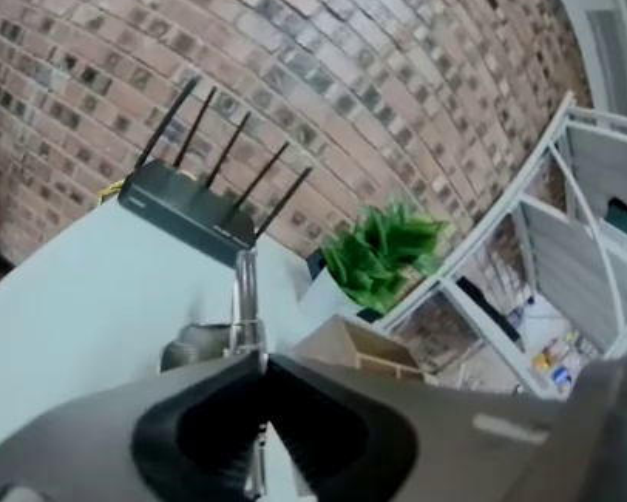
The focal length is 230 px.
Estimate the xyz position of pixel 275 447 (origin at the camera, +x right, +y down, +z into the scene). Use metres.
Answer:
(-0.026, 0.196, 0.194)

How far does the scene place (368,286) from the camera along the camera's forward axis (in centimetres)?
38.3

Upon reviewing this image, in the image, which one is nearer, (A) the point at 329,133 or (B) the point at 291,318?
(B) the point at 291,318

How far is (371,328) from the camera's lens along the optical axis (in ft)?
2.211

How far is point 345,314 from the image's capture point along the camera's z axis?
42.2 cm

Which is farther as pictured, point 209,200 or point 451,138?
point 451,138

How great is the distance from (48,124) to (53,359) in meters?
0.637

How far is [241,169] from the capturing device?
1.694 feet

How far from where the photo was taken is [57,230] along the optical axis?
1.366 feet

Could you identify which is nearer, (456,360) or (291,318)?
(291,318)

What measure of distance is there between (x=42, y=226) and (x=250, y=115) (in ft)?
2.292

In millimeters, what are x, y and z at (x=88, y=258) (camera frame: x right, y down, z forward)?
(-226, 11, 168)

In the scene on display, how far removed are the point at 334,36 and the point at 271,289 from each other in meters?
0.574

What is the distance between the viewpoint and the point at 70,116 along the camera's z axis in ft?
1.013

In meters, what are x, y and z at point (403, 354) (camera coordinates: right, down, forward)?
(0.146, 0.160, 0.356)

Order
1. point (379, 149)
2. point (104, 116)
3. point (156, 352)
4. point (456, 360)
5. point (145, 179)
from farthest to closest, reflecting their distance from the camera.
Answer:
point (456, 360) > point (379, 149) > point (104, 116) > point (145, 179) > point (156, 352)

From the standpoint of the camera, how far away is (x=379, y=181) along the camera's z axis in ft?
2.082

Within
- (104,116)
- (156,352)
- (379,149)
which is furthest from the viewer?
(379,149)

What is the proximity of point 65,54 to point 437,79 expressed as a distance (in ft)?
3.094

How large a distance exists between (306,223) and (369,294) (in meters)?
0.299

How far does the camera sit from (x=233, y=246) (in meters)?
0.354

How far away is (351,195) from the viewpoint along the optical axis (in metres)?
0.633

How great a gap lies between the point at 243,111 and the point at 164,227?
330 mm
